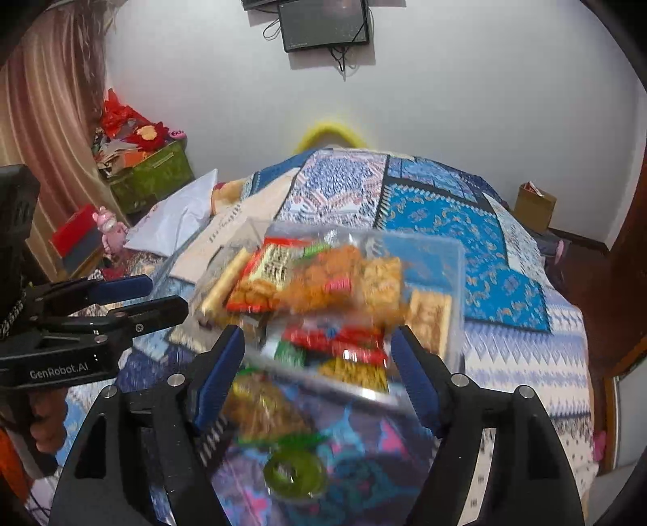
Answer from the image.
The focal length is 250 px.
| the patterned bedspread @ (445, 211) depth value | 37.5 centimetres. |
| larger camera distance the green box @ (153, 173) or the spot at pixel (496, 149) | The green box @ (153, 173). |
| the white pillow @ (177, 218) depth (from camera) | 76.9 centimetres. |
